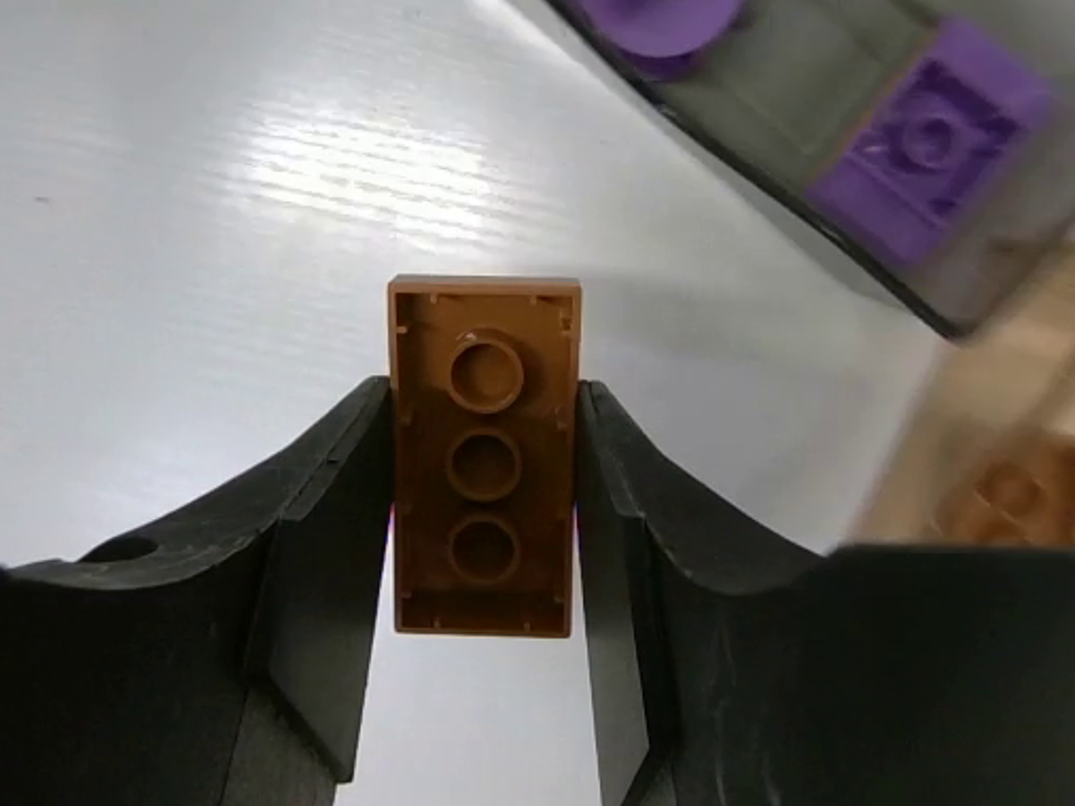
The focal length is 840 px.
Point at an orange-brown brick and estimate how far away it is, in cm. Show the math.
Position in the image: (482, 346)
Edges: (477, 634), (485, 279)
Apparent size = √((485 − 477)² + (634 − 279)²) = 355 px
Real size ≈ 5.9 cm
Distance = focal length × real size / apparent size = 840 × 5.9 / 355 = 14.0 cm
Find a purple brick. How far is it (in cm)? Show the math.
Position in the image: (967, 109)
Edges: (859, 239), (1009, 54)
Apparent size = √((1009 − 859)² + (239 − 54)²) = 238 px
Real size ≈ 5.6 cm
Distance = focal length × real size / apparent size = 840 × 5.6 / 238 = 19.8 cm
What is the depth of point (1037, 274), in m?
0.222
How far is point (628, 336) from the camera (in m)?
0.234
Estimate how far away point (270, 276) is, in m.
0.240
